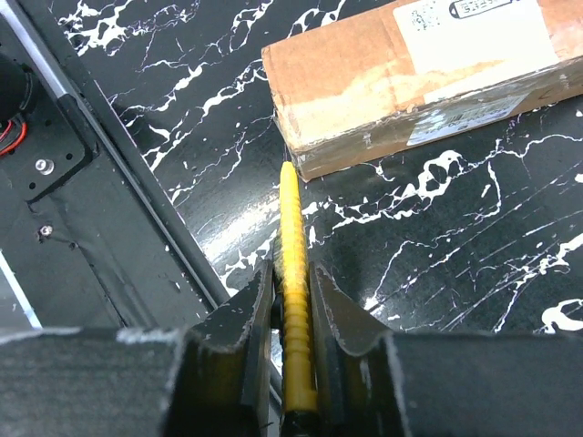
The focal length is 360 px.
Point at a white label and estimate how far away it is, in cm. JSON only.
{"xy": [442, 123], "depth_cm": 23.3}
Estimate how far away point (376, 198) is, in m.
0.270
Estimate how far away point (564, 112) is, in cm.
26.1
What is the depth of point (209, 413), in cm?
4.8
